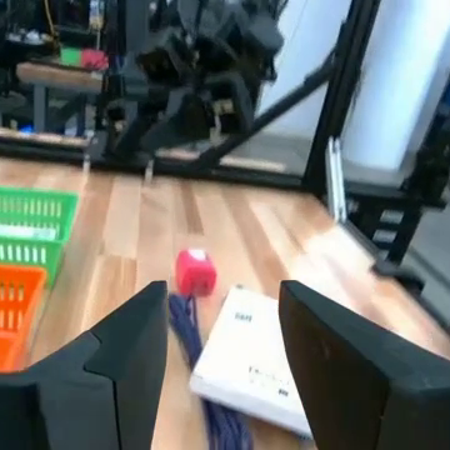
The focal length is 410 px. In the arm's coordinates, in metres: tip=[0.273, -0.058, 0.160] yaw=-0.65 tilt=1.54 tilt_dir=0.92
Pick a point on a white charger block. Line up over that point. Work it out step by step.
White charger block: pixel (243, 380)
Spot straight below the gripper: below the image
Gap right in the image ≈ 0.042 m
Gap up in the image ≈ 0.106 m
Image right, in the arm's axes = (cos(yaw), sin(yaw)) = (cos(-0.65), sin(-0.65)) = (0.796, -0.605)
Image up, in the arm's axes = (-sin(yaw), cos(yaw)) = (0.605, 0.796)
Move = gap right × image right + gap up × image up = 0.042 × (0.796, -0.605) + 0.106 × (0.605, 0.796) = (0.098, 0.059) m
Target = tip + move = (0.273, -0.058) + (0.098, 0.059) = (0.371, 0.001) m
Length of the move = √(0.098² + 0.059²) = 0.114 m
Lined up before moving (within 0.02 m)? 0.114 ≥ 0.02, so no
